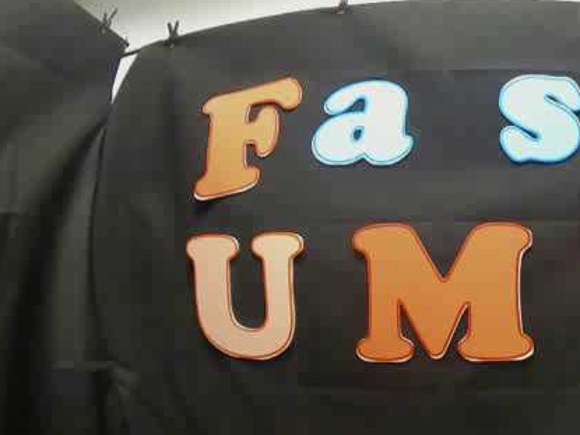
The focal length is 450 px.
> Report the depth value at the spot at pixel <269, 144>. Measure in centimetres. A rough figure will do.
I'd say 107 centimetres.
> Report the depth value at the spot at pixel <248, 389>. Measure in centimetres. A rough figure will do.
I'd say 99 centimetres.
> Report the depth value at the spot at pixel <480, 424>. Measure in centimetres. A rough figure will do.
I'd say 77 centimetres.
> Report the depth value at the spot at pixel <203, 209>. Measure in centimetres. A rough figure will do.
I'd say 111 centimetres.
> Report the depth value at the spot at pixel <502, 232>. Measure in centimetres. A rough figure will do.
I'd say 82 centimetres.
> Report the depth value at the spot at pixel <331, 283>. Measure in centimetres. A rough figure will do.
I'd say 94 centimetres.
